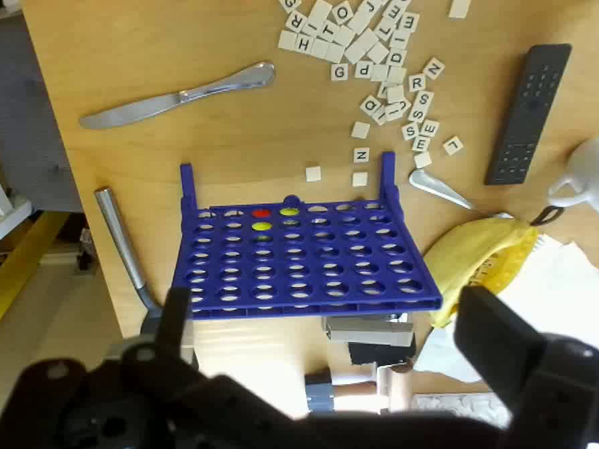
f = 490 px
Input: What's the minimum gripper opening that fits around the black remote control at column 529, row 114 (cm)? Format: JSON
Output: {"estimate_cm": 5.0}
Input: What would the black remote control at column 529, row 114 measure tip to tip (cm)? Format: JSON
Output: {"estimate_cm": 17.6}
Input: From where this photo was taken, how far away is the yellow pouch at column 462, row 258 (cm)? Format: JSON
Output: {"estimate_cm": 68.6}
